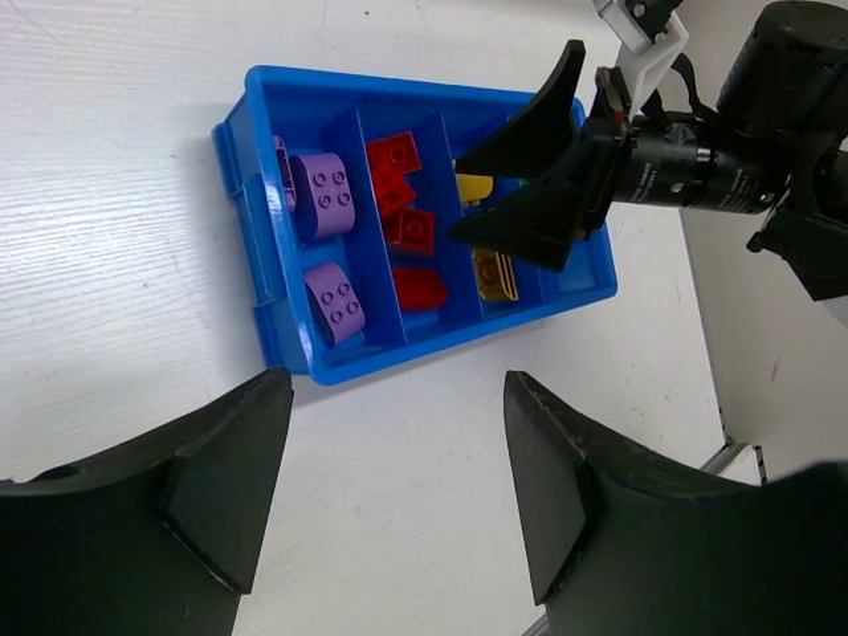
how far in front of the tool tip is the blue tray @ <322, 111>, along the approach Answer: 0.269 m.
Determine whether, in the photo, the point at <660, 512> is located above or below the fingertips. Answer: Below.
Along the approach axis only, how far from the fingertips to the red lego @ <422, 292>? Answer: 0.220 m.
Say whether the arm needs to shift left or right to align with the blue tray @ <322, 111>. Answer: Left.
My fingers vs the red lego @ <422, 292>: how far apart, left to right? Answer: Right by 0.011 m.
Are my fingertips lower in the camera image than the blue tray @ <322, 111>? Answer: Yes.
